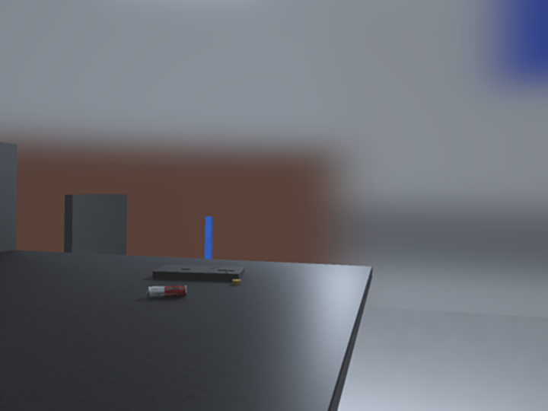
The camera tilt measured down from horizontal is 1 degree.
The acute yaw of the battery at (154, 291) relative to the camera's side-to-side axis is 18 degrees.
